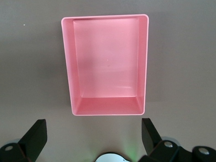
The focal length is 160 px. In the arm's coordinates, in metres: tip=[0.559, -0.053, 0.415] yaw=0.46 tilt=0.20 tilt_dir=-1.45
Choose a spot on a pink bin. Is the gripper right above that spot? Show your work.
Pink bin: at (106, 57)
Spot straight below the gripper: (108, 43)
Gap right in the image ≈ -0.008 m
Gap up in the image ≈ -0.053 m
Image right, in the arm's axes = (cos(yaw), sin(yaw)) = (cos(0.46), sin(0.46)) = (0.896, 0.444)
Image up, in the arm's axes = (-sin(yaw), cos(yaw)) = (-0.444, 0.896)
Move = gap right × image right + gap up × image up = -0.008 × (0.896, 0.444) + (-0.053) × (-0.444, 0.896) = (0.016, -0.051) m
Goal = tip + move = (0.559, -0.053) + (0.016, -0.051) = (0.575, -0.104) m
Distance to move = √(0.016² + (-0.051)²) = 0.053 m
Lined up (within 0.02 m)? 0.053 ≥ 0.02, so no
